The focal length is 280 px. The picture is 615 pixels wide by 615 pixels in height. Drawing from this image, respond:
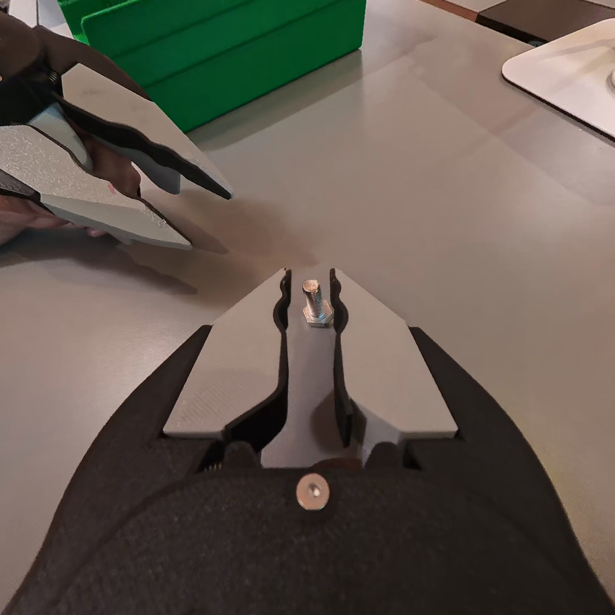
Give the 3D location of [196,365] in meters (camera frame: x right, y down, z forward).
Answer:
(-0.031, 0.016, 0.080)

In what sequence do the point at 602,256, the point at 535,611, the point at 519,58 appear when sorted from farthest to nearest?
the point at 519,58 → the point at 602,256 → the point at 535,611

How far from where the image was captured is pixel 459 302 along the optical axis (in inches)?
6.80

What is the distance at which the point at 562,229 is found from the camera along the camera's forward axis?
0.185 metres

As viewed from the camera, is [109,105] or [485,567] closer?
[485,567]

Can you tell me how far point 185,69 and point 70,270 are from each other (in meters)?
0.205

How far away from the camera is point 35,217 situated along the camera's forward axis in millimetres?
199

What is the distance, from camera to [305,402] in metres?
0.160

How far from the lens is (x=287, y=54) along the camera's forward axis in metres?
0.288

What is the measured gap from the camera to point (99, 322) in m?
0.204

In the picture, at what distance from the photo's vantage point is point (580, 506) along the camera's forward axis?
4.89 inches

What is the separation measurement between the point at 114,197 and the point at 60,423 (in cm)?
14.2

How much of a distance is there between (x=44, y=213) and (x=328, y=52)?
327 mm

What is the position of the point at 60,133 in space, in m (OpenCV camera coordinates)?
(-0.139, -0.098, 0.157)

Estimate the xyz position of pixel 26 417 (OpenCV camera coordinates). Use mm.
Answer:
(-174, 67, 180)

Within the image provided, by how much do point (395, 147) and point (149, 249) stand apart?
0.229 metres

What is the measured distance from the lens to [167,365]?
80mm

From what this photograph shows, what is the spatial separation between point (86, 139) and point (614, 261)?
33.6 cm

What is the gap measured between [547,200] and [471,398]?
20.8 centimetres

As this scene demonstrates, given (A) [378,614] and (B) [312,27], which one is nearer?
(A) [378,614]

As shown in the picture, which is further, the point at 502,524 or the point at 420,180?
the point at 420,180

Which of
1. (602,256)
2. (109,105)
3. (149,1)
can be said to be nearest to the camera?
(109,105)

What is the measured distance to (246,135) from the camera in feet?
0.926
